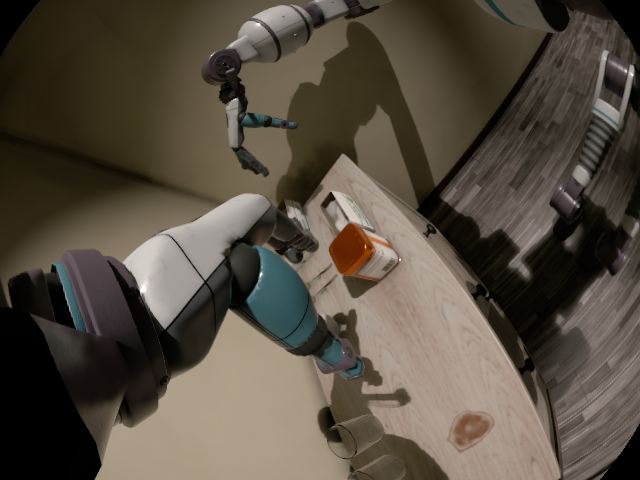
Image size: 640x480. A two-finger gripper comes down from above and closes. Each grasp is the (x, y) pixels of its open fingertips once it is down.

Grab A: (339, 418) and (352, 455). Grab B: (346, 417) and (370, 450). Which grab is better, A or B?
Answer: B

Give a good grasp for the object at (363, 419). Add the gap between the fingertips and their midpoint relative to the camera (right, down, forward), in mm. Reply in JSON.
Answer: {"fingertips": [[354, 415], [368, 454]], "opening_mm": 90, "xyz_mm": [77, 366, 298]}

